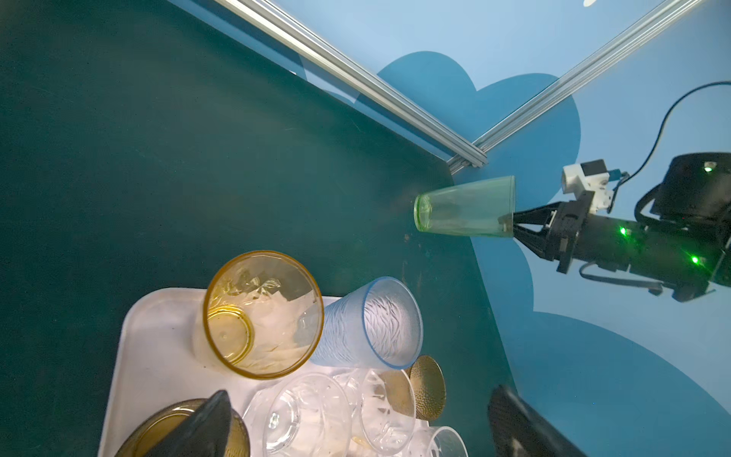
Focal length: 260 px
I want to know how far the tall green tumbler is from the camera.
approximately 380 mm
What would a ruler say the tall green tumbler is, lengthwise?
approximately 153 mm
